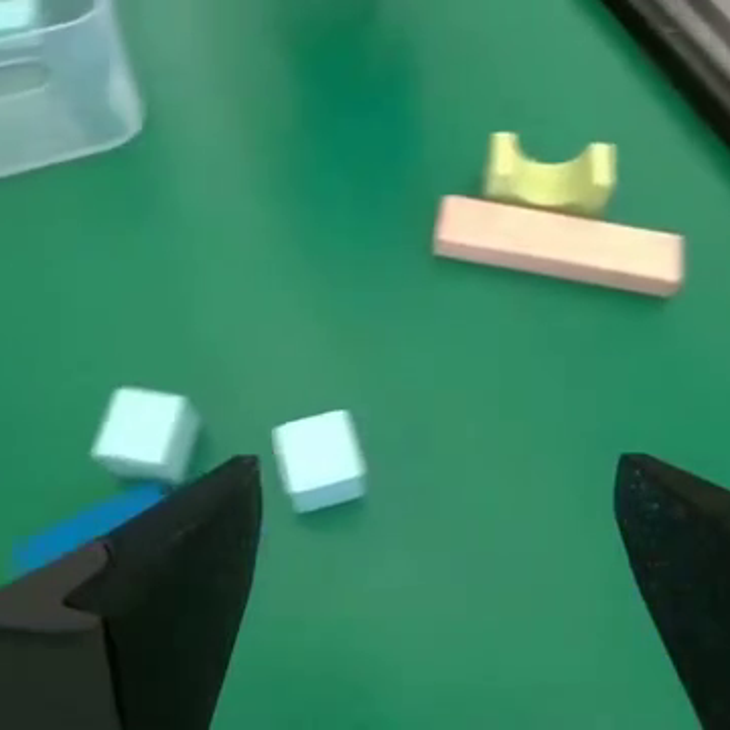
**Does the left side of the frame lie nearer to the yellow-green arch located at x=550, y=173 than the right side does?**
No

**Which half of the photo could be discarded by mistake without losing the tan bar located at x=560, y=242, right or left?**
Left

